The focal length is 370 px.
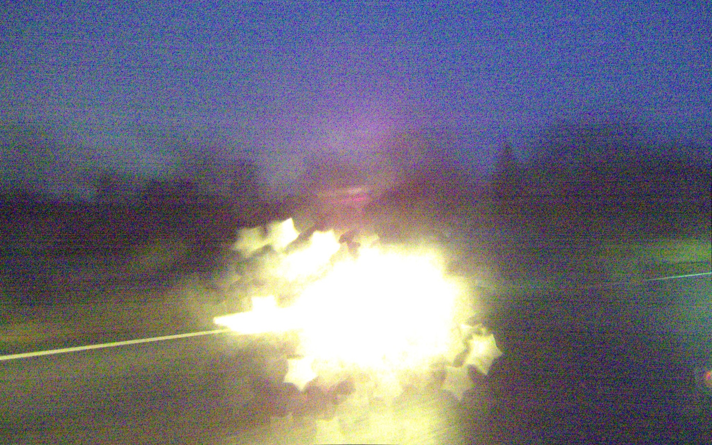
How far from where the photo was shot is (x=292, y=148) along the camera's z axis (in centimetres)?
1503

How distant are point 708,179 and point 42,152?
38402 millimetres

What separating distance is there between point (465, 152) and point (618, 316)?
37.4 ft

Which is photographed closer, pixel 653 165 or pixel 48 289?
pixel 48 289

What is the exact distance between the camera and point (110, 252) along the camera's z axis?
877 centimetres

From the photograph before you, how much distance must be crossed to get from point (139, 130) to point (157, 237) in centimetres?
393

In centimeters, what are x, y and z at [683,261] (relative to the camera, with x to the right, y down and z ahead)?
(1450, 156, 1630)

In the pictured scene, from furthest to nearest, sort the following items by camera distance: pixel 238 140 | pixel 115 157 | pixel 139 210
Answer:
1. pixel 238 140
2. pixel 139 210
3. pixel 115 157

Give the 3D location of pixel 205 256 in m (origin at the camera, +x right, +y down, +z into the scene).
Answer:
(-3.98, 0.79, 9.51)

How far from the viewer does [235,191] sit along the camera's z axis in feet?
38.7

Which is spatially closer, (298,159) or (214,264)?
(214,264)

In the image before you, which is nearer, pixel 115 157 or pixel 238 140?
pixel 115 157

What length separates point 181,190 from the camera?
10.2 metres

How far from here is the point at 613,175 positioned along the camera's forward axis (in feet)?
86.7

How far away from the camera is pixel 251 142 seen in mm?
14109

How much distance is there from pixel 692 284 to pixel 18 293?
613 inches

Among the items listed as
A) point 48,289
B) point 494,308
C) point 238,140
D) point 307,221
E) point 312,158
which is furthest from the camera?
point 312,158

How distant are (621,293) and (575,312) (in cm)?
426

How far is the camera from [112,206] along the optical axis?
933cm

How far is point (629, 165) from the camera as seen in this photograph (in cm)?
2597

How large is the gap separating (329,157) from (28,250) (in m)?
9.35

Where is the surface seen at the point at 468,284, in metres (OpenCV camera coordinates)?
(1.27, 0.66, 4.23)

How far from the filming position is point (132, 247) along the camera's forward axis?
922 cm
